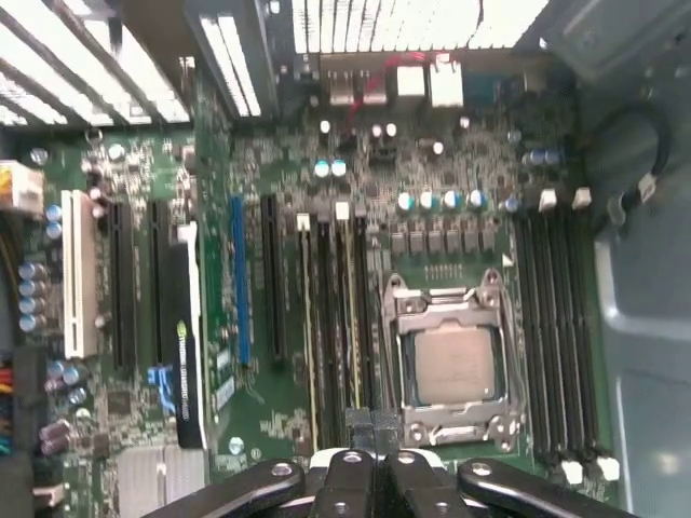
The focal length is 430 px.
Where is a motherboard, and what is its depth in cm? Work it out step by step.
Position in the image: (248, 285)
Edges: (35, 301), (593, 285)
Size in pixels = √((593 - 35)² + (301 - 285)²) = 558 px
Real size ≈ 31.1 cm
Distance from the camera = focal length · real size / size in pixels = 430 · 31.1 / 558 = 24.0 cm
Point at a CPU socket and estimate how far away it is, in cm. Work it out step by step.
Position in the image: (451, 344)
Edges: (445, 289), (465, 441)
Size in pixels = √((465 - 445)² + (441 - 289)²) = 153 px
Real size ≈ 8.4 cm
Distance from the camera = focal length · real size / size in pixels = 430 · 8.4 / 153 = 23.6 cm
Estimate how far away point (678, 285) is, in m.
0.199
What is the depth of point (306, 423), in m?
0.234
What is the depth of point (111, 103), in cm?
21.2
